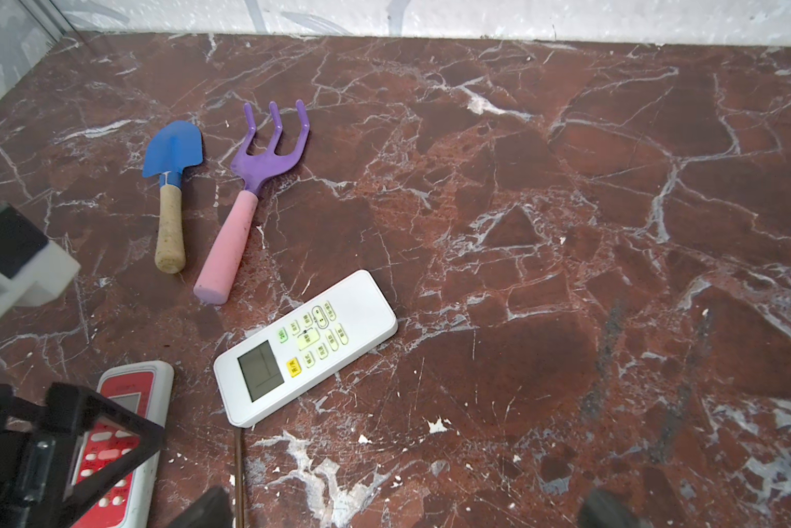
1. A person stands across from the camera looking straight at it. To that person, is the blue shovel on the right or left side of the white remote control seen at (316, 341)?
right
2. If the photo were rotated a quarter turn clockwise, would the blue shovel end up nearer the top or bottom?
top
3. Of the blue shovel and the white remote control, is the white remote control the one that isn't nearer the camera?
no
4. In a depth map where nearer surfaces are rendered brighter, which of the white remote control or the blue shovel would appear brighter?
the white remote control
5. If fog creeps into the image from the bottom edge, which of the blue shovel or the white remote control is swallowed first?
the white remote control
